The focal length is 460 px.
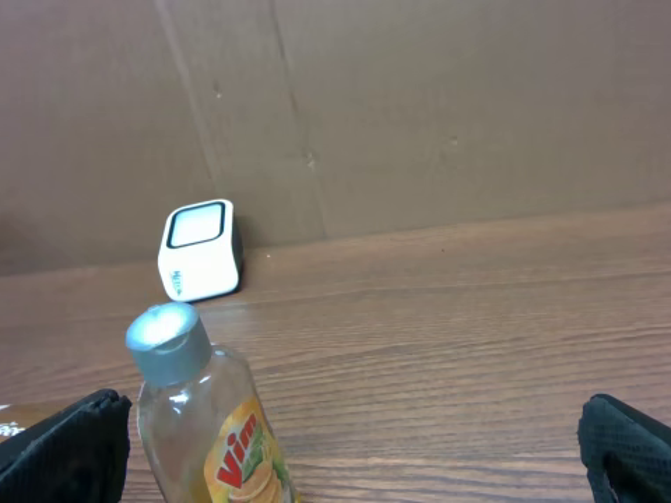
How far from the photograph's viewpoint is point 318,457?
0.317m

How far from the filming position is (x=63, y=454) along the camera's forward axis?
0.256ft

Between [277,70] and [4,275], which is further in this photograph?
[4,275]

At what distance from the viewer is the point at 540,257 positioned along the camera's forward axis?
0.488 meters

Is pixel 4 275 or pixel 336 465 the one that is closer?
pixel 336 465

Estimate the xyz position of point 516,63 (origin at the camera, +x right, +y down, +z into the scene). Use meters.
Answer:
(0.206, -0.214, 0.501)

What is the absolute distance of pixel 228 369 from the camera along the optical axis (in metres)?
0.214

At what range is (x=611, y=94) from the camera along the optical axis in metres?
0.493

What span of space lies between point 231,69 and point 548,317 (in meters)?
0.470

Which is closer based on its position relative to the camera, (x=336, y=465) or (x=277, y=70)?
(x=336, y=465)

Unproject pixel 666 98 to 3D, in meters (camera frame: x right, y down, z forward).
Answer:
(0.372, -0.172, 0.482)

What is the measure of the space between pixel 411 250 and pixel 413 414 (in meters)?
0.273

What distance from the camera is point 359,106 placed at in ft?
1.848

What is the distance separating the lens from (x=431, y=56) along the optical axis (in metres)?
0.518

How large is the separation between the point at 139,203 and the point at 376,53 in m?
0.420

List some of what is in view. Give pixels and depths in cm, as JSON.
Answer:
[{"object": "scanner", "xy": [200, 250], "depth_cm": 54.7}, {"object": "bottle", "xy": [207, 418], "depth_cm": 20.4}]

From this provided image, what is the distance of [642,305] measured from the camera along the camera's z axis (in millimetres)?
382

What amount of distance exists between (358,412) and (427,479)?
78mm
